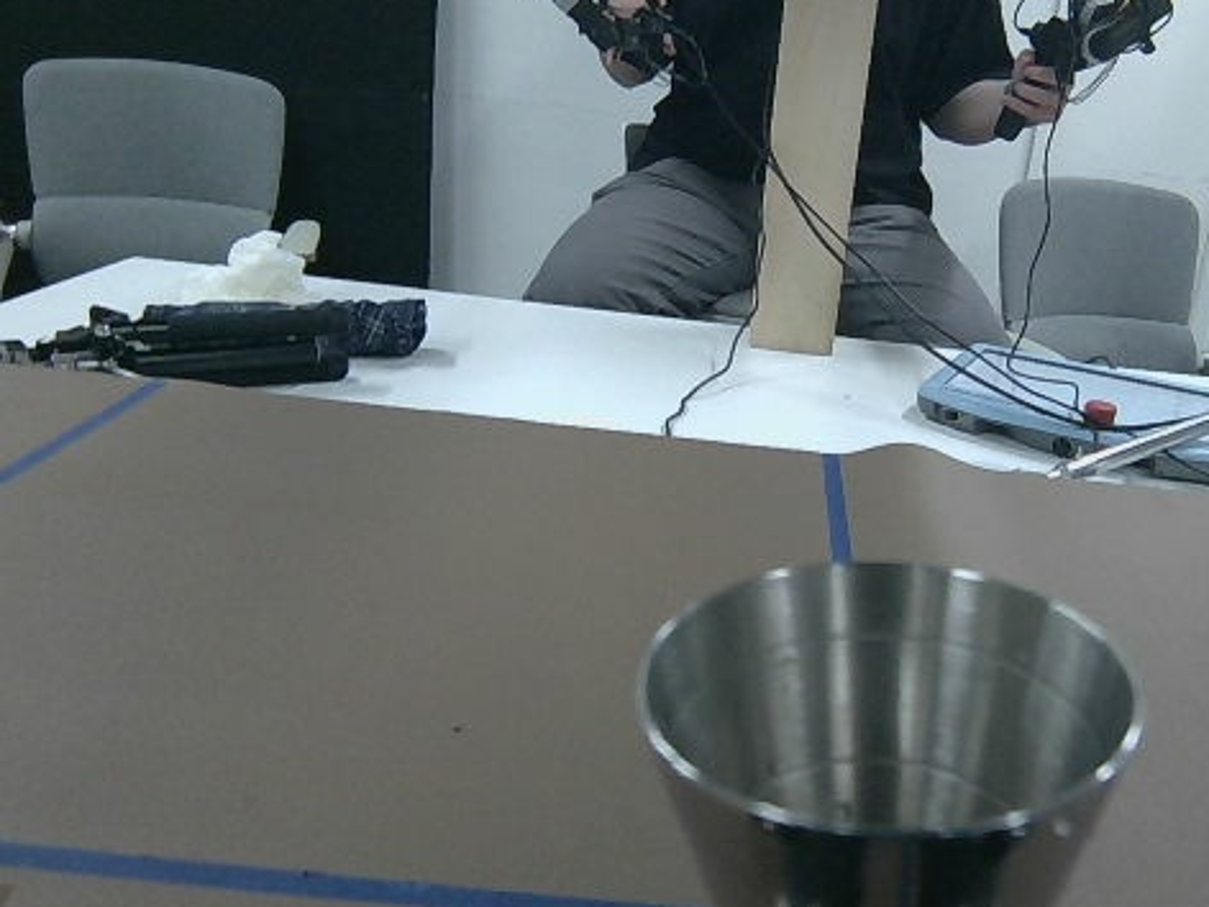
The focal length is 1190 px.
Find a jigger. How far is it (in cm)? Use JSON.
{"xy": [887, 751], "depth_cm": 22.0}
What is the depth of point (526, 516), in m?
0.591
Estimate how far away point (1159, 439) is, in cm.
103.0
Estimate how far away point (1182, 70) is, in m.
2.490
